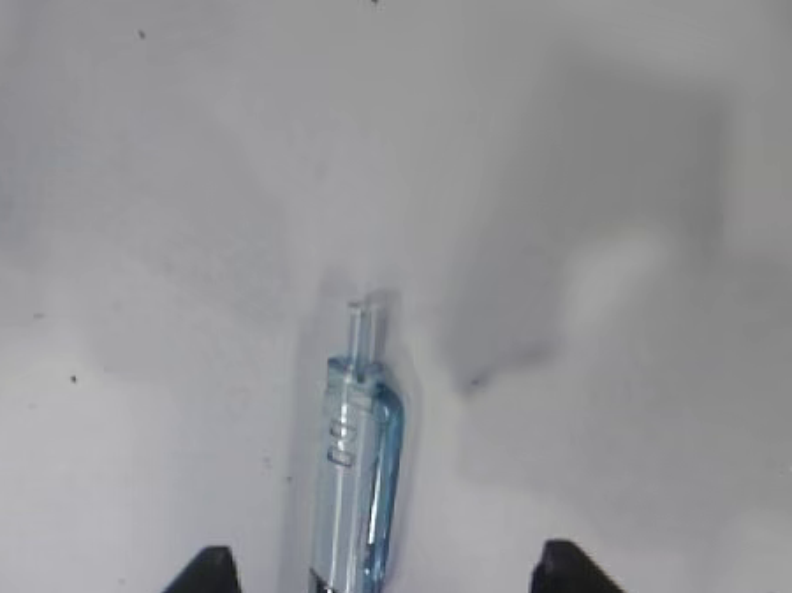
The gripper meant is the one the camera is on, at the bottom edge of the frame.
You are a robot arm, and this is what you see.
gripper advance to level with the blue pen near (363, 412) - 44 millimeters
